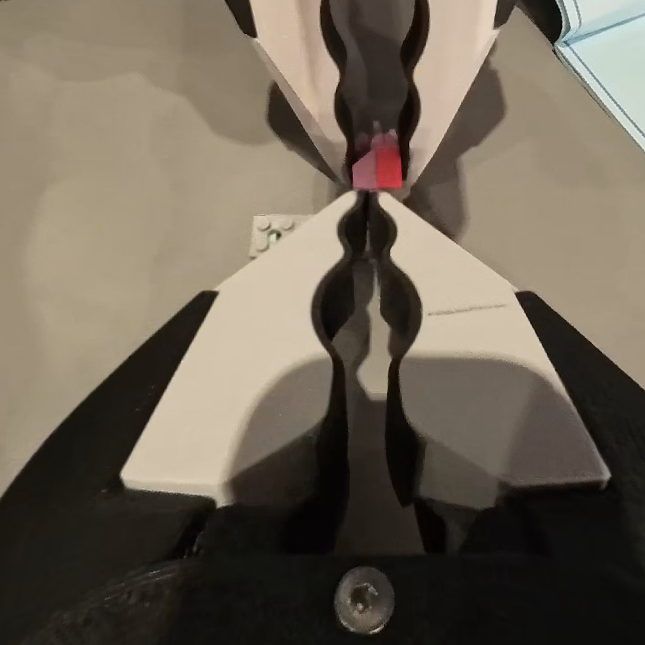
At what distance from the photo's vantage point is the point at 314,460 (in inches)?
2.94

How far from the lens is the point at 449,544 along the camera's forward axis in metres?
0.15

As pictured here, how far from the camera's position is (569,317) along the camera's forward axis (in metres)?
0.16

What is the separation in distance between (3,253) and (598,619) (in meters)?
0.20

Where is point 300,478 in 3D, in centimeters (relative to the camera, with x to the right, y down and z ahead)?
(-0.2, 2.0, 7.6)

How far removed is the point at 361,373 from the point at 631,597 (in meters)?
0.11

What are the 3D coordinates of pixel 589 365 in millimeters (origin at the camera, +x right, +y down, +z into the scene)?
(42, 6, 79)

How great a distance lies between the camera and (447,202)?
18.1 cm

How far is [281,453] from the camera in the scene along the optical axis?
72 millimetres

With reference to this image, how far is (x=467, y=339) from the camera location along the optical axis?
8.5 centimetres

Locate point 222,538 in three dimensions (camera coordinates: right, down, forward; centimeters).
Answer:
(-1.1, 2.4, 6.4)

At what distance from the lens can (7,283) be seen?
0.615 feet

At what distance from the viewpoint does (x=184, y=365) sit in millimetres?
86

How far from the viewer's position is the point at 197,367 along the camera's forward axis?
0.09m
